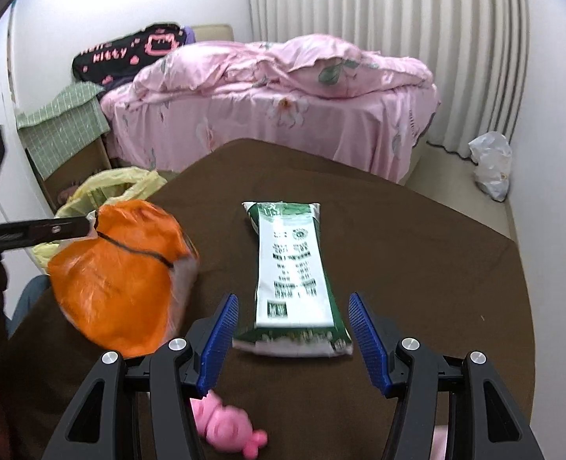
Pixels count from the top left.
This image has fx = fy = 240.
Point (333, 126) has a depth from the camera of 43 cm.
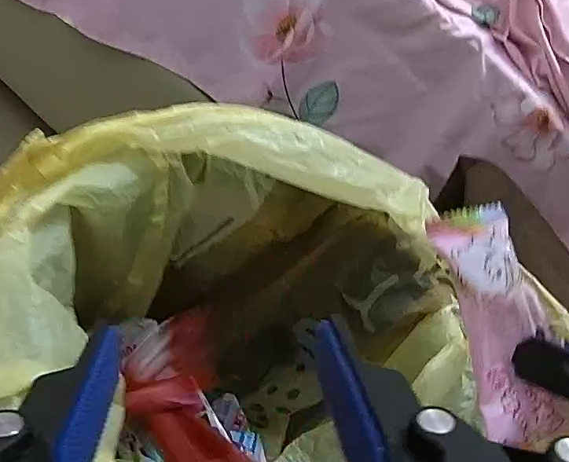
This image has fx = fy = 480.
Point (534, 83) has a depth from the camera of 49 cm.
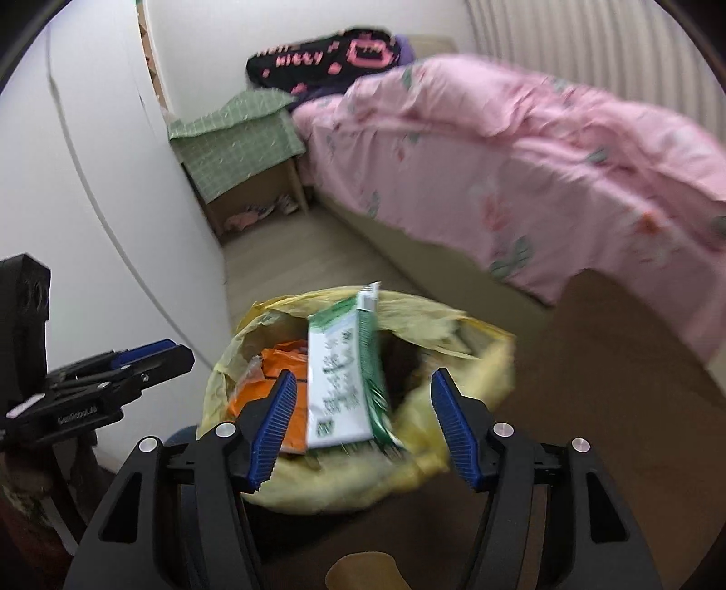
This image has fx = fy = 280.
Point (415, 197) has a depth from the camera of 70 cm.
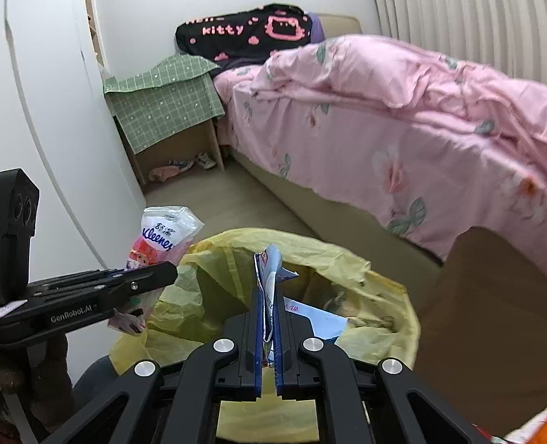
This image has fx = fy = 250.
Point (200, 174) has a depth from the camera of 172 cm.
